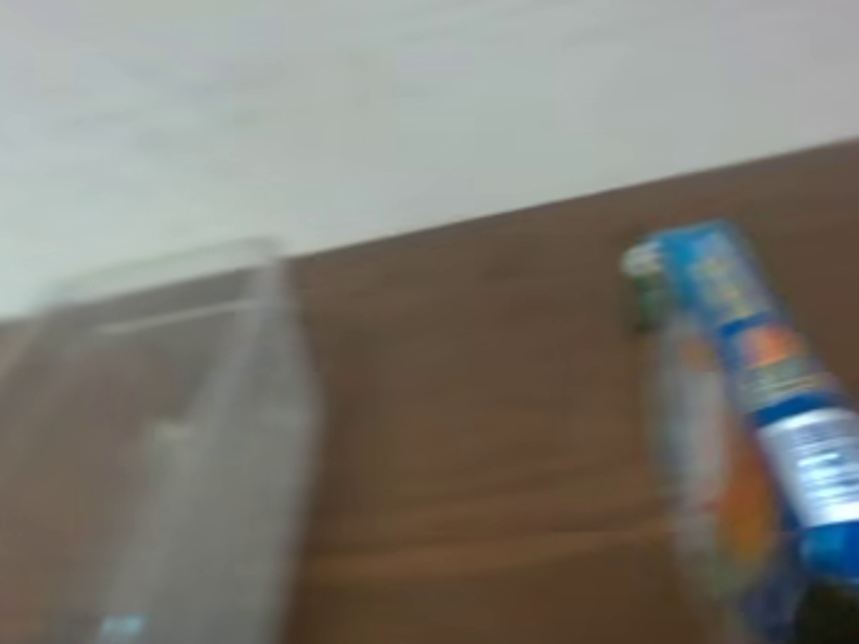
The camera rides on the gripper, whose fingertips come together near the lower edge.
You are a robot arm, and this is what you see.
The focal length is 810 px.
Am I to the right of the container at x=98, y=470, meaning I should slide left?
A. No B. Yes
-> B
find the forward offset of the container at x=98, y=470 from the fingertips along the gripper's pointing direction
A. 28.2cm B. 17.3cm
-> A
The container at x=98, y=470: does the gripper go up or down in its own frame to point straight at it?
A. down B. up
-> A
